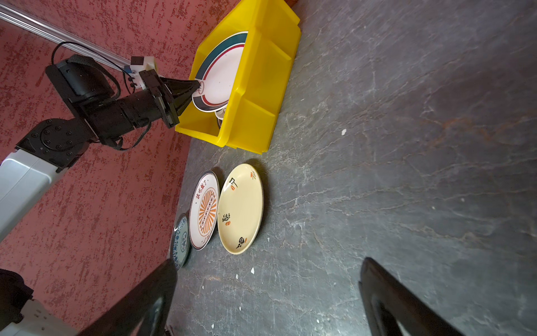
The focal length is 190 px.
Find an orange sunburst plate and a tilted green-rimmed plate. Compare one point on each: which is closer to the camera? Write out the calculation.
Orange sunburst plate: at (204, 211), depth ≈ 49.3 cm
Tilted green-rimmed plate: at (220, 79), depth ≈ 40.6 cm
Comparison: 40.6 < 49.3
Closer to the camera: tilted green-rimmed plate
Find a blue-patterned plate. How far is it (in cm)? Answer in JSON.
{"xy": [181, 241], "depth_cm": 58.1}
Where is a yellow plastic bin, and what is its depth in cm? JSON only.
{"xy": [261, 87], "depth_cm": 30.1}
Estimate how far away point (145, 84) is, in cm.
35.1
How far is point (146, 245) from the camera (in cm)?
68.2
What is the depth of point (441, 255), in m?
0.143
